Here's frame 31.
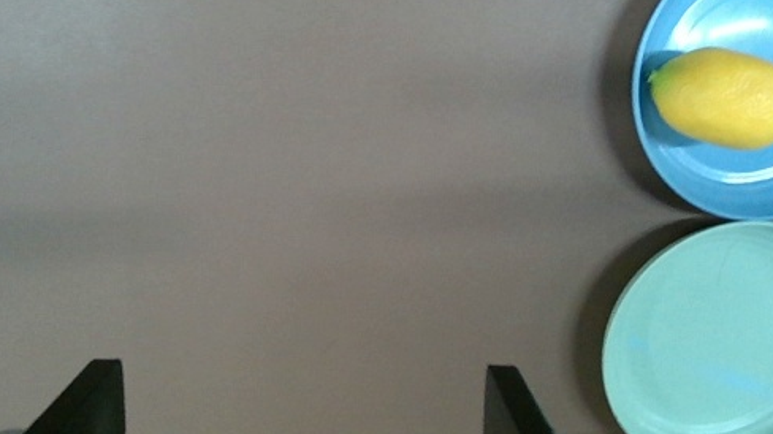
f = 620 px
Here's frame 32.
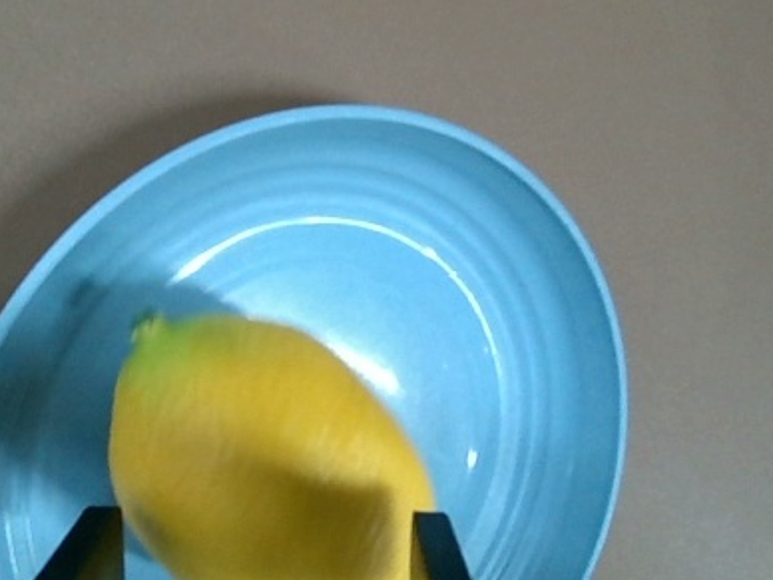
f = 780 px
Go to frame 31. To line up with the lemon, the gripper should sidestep right.
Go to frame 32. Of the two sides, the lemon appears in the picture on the left.
